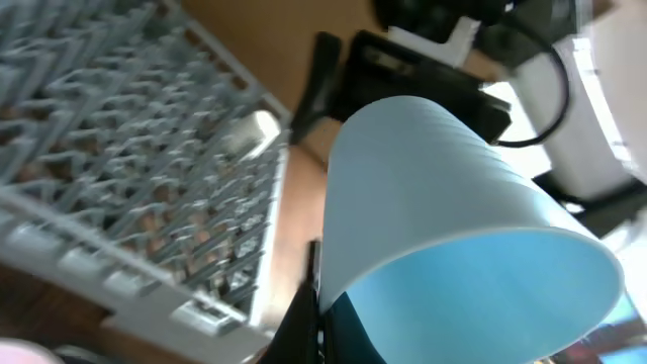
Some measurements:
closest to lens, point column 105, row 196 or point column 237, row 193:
point column 105, row 196
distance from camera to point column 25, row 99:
38.0 centimeters
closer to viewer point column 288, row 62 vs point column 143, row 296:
point column 143, row 296
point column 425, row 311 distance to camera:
11.9 centimeters
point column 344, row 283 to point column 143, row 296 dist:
31.3 centimeters
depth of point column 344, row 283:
7.2 centimeters
